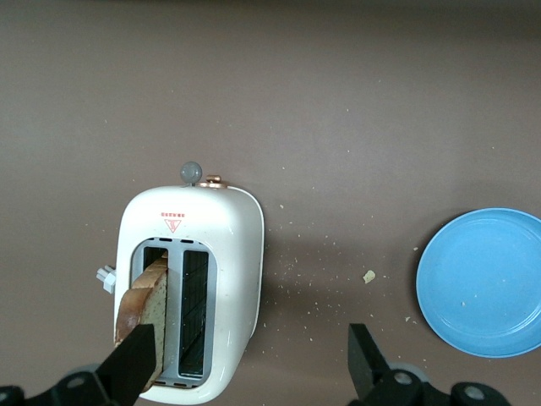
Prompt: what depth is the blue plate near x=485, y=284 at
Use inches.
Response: Estimated at 17.5 in.

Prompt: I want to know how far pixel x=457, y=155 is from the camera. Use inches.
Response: It's about 17.6 in away.

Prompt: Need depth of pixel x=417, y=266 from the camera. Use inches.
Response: 18.0 in, roughly.

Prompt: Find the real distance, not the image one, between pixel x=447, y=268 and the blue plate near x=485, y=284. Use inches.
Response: About 2.2 in.

